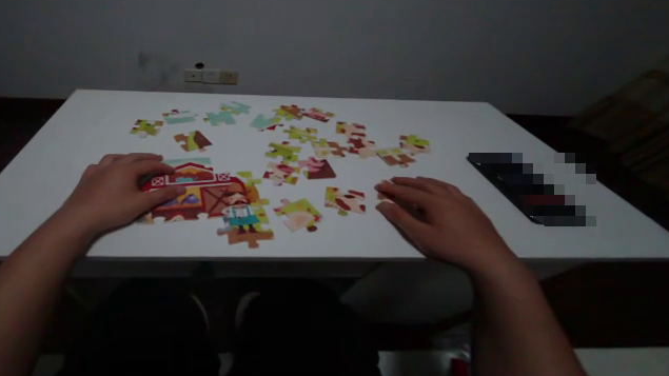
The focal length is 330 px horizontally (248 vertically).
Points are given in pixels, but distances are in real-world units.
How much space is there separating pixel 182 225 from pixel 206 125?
252mm

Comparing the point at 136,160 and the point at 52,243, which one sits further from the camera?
the point at 136,160

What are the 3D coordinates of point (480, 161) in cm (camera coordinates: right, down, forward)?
(22.4, -6.3, 61.1)

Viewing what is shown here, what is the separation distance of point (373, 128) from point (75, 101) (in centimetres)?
56.9

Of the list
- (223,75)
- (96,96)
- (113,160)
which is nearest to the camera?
(113,160)

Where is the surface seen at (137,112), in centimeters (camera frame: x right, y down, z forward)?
(-34.8, -17.1, 50.0)

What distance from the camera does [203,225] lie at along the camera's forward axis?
1.259ft

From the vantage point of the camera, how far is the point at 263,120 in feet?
1.865

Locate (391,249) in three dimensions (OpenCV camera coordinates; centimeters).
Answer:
(6.0, 9.1, 44.2)

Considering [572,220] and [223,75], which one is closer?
[572,220]

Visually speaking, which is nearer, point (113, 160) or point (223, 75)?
point (113, 160)

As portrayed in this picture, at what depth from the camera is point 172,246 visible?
0.353m

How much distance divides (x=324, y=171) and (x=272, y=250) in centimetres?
17.8

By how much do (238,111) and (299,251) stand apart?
0.353m

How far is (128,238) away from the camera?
0.341m

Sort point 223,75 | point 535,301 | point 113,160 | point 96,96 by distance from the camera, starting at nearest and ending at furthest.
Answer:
1. point 113,160
2. point 535,301
3. point 96,96
4. point 223,75

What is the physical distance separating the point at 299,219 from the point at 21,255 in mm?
298

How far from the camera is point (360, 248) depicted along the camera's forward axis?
43.0 centimetres

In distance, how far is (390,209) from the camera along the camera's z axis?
47.1cm

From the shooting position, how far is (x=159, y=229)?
36.2 cm

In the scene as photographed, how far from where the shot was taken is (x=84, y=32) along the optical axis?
0.915 m

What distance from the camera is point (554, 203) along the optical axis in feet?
1.853

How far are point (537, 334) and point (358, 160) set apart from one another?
30.4cm
